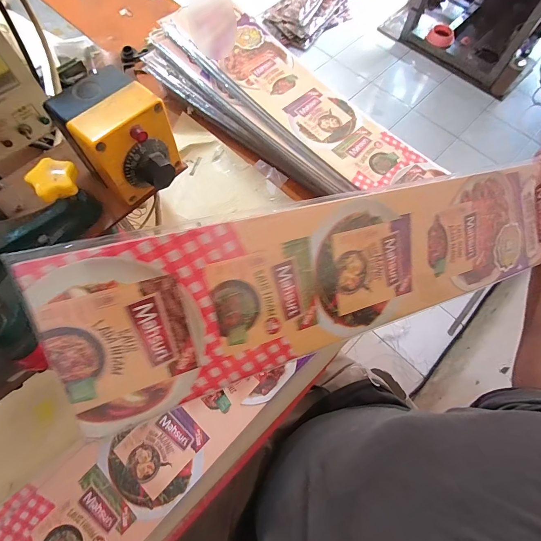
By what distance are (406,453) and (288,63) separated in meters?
0.600

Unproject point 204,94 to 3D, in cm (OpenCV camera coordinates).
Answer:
(-11.6, -30.5, 54.1)

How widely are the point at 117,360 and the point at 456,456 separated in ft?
0.823

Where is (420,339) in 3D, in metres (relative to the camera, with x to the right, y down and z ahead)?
(0.641, 0.300, 1.285)

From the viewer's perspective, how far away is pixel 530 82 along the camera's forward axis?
2.034 meters

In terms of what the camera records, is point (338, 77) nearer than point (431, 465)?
No

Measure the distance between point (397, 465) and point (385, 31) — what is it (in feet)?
9.224

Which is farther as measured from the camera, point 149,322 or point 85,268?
point 149,322

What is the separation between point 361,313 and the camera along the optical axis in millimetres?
280

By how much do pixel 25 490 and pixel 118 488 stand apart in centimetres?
10.4

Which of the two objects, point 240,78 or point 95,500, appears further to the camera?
point 240,78

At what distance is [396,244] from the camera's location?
0.927ft

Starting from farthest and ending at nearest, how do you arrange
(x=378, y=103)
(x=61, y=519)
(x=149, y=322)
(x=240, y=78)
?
(x=378, y=103) → (x=240, y=78) → (x=61, y=519) → (x=149, y=322)

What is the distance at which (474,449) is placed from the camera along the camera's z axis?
214mm

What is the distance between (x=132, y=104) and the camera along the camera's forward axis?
0.248 meters

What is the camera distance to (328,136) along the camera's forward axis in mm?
493

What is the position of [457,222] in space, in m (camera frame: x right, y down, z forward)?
(0.189, -0.048, 0.309)

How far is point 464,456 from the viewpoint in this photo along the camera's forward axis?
0.213 m

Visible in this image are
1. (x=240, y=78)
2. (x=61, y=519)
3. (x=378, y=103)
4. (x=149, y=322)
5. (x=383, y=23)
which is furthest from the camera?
(x=383, y=23)

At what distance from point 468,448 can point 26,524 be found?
0.452 meters

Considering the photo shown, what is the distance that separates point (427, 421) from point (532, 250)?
26.6cm

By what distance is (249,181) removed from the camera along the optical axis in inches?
20.59

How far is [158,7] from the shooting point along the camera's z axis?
73.5cm
